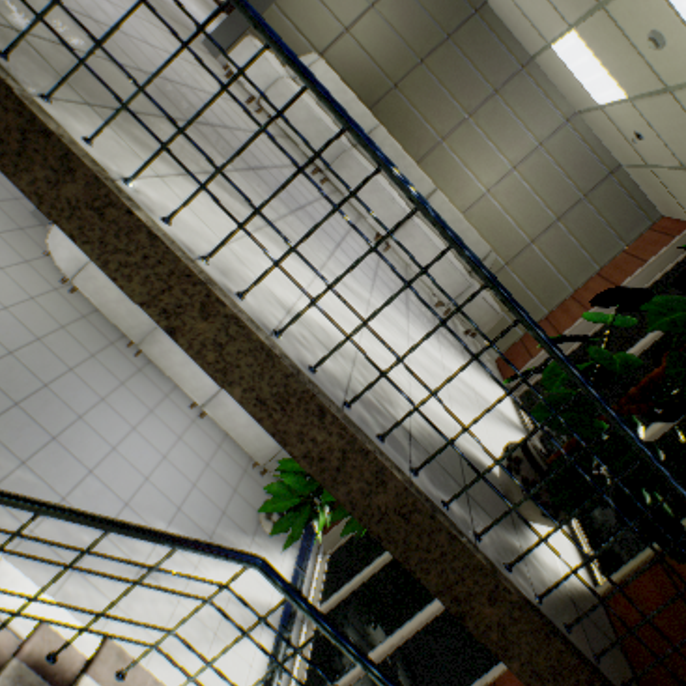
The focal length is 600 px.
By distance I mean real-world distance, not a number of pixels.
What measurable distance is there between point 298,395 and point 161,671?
416cm

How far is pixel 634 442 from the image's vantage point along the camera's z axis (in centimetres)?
298

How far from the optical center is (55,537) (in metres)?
5.96

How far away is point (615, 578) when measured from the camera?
14.1ft

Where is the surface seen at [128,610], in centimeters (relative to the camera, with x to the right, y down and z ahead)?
(-187, 233, 604)

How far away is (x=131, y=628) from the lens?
5943 millimetres

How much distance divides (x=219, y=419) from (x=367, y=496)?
6090 millimetres

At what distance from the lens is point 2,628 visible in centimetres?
341

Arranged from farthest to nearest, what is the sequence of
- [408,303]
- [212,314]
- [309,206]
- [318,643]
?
1. [318,643]
2. [408,303]
3. [309,206]
4. [212,314]

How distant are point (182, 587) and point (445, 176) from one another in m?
5.95

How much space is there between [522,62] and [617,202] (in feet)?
8.05

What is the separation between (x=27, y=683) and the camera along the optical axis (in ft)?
10.7

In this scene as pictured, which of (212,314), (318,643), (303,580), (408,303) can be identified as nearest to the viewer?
(212,314)

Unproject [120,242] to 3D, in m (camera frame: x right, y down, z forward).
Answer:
(-0.97, -0.47, 2.76)

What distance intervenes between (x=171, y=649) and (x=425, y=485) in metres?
4.04

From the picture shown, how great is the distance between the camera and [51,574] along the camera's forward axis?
5.70m

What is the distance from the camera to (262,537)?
26.9 ft

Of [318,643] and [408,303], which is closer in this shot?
[408,303]

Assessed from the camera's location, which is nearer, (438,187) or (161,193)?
(161,193)

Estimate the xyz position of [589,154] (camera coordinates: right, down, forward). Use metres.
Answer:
(3.57, -2.74, 7.97)

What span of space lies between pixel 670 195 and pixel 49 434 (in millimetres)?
7736

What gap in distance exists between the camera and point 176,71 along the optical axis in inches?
215

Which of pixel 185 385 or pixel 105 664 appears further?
pixel 185 385
